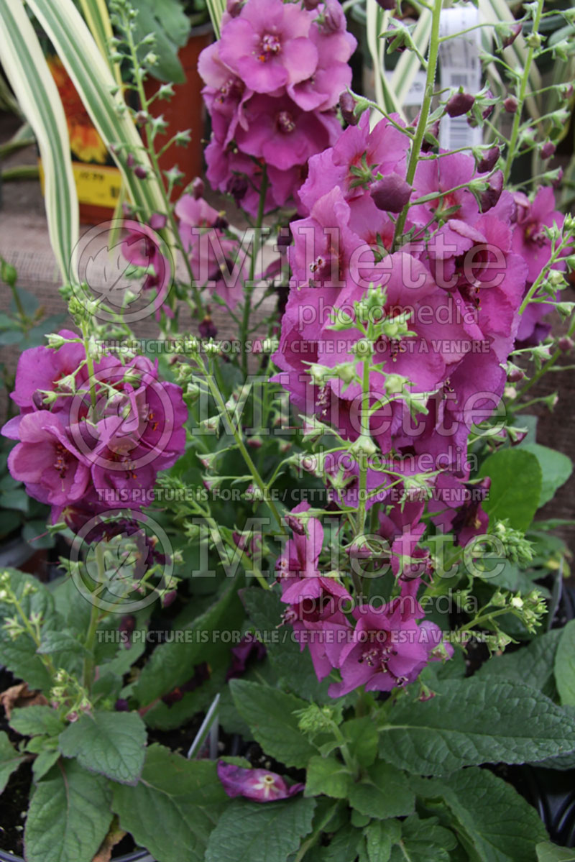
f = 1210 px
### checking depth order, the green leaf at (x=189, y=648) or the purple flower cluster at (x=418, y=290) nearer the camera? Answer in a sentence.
Looking at the green leaf at (x=189, y=648) and the purple flower cluster at (x=418, y=290), the camera sits closer to the purple flower cluster.

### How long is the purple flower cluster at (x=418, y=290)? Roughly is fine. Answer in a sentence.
Judging from the image, the purple flower cluster at (x=418, y=290) is about 11 centimetres long.

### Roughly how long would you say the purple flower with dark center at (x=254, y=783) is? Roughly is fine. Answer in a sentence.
The length of the purple flower with dark center at (x=254, y=783) is about 3 centimetres.

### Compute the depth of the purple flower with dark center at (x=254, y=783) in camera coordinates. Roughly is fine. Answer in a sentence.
The purple flower with dark center at (x=254, y=783) sits 46 centimetres from the camera.

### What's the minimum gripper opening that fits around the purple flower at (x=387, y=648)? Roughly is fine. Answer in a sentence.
The real-world width of the purple flower at (x=387, y=648) is close to 4 centimetres.

